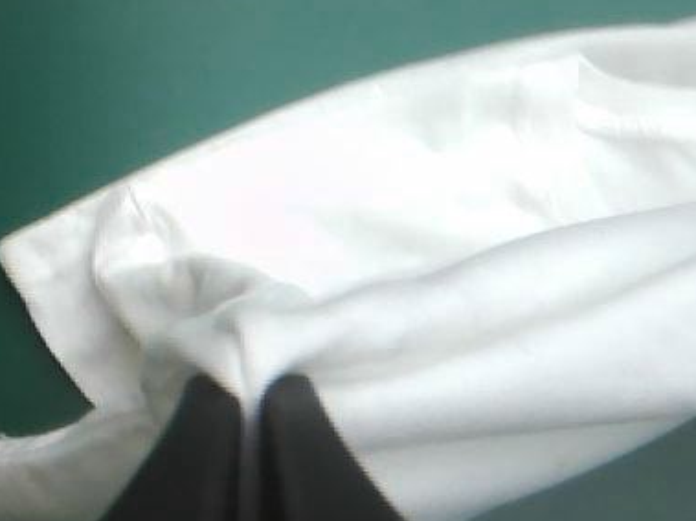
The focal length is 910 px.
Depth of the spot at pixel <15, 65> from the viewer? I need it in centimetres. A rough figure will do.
36 cm
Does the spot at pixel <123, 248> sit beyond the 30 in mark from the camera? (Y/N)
N
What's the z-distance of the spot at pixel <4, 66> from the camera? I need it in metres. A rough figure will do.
0.36 m
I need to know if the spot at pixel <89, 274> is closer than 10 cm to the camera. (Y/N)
N
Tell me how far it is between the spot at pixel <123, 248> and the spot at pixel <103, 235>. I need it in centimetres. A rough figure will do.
1 cm
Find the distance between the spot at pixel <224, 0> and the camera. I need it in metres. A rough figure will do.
0.38 m
